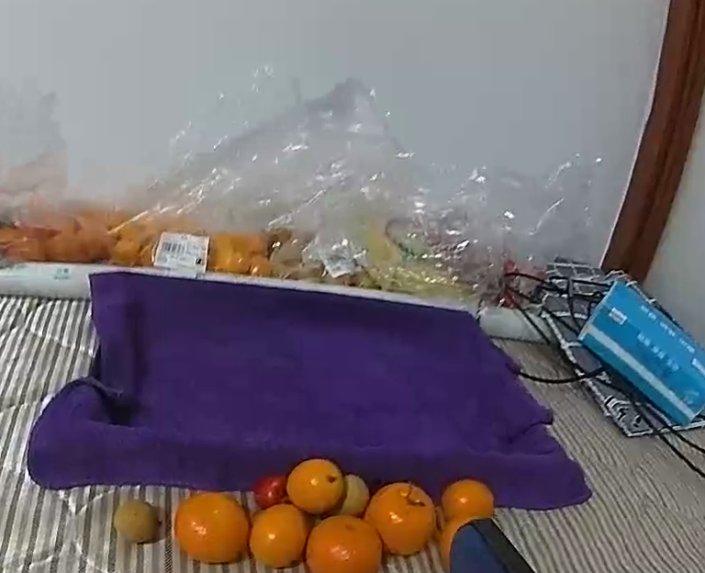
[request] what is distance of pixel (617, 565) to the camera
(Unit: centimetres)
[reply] 34.8 cm
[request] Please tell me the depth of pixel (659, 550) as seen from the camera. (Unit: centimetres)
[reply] 36.8 cm
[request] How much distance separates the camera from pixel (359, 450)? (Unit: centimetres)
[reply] 33.7 cm
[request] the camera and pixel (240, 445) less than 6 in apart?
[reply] no
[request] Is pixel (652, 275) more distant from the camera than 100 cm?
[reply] no
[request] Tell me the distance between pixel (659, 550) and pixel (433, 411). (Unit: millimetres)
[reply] 227 mm
